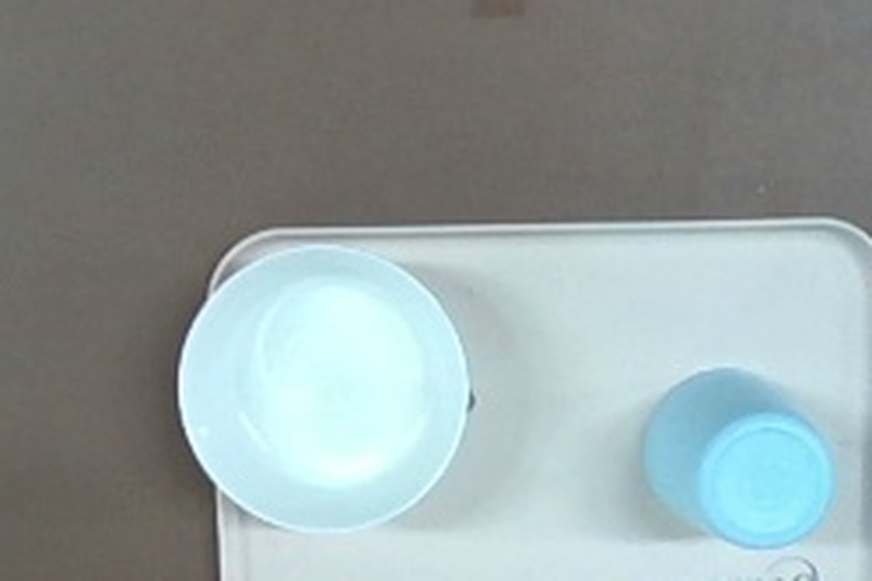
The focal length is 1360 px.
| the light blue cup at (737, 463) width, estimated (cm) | 6.3 |
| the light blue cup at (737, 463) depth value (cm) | 53.7 |
